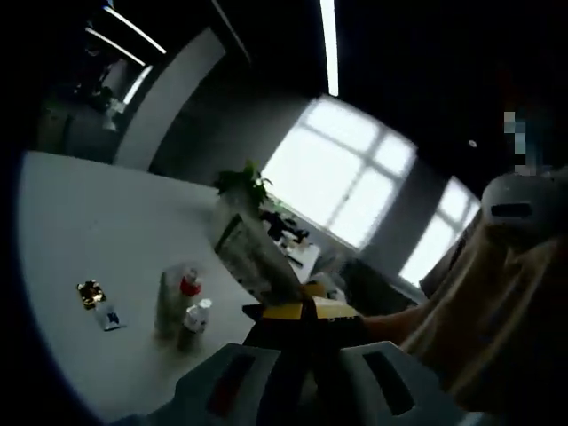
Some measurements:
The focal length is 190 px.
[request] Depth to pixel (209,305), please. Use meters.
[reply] 0.277 m.
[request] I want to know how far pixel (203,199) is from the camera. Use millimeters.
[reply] 1165 mm.
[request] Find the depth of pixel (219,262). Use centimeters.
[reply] 63.7 cm.
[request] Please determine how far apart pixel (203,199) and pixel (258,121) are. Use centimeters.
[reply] 176.9 cm.
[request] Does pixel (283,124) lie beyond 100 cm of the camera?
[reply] Yes.
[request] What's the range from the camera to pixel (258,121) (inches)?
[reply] 94.4 in.
